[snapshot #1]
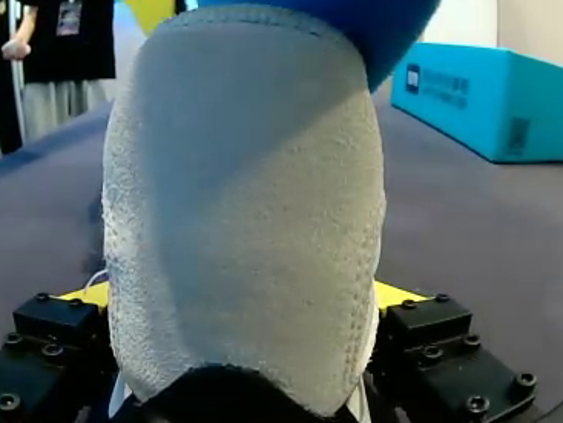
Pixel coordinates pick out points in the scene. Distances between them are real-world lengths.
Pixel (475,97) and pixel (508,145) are 8.0 centimeters apart.
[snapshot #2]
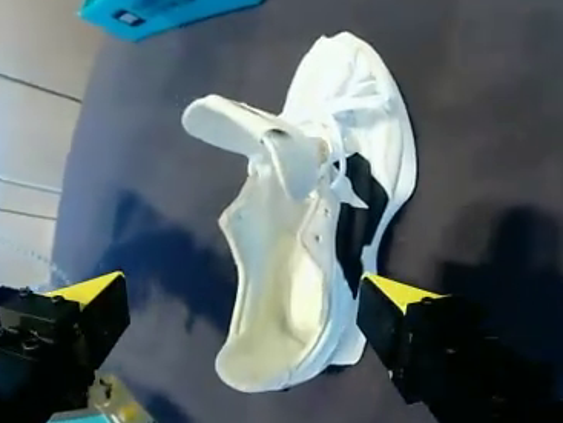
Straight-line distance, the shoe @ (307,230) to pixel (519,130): 19.0 centimeters.
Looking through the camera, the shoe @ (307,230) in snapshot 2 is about 17.9 centimeters away.
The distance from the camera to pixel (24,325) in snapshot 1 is 6.3 centimeters.
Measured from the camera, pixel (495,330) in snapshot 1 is 13.4 centimeters away.
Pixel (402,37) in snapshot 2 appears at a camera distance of 25.9 centimeters.
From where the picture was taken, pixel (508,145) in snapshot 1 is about 33.4 centimeters away.
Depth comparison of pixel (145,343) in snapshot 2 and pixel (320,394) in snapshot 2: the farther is pixel (145,343) in snapshot 2.
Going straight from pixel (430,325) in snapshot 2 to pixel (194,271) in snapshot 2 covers 34.7 centimeters.
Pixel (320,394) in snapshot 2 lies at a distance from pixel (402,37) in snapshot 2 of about 34.6 centimeters.
